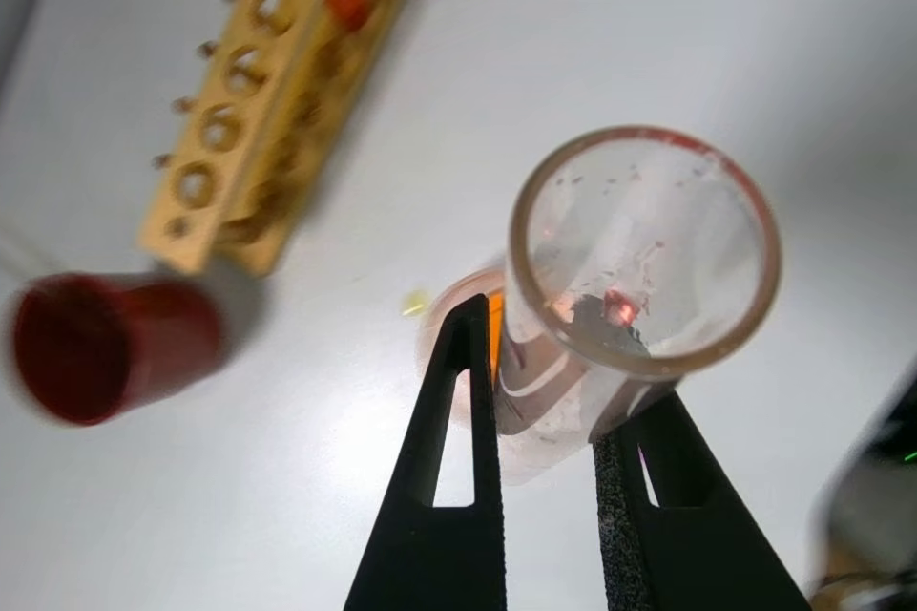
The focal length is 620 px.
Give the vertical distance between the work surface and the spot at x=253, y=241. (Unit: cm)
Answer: 1.6 cm
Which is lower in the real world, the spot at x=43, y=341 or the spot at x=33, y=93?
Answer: the spot at x=33, y=93
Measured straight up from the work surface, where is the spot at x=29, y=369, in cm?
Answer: 8.7 cm
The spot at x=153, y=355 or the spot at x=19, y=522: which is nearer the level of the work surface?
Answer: the spot at x=19, y=522
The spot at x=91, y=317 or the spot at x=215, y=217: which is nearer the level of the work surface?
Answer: the spot at x=91, y=317
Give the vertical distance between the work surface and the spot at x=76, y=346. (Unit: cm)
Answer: 5.7 cm
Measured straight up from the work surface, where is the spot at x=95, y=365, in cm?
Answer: 4.8 cm
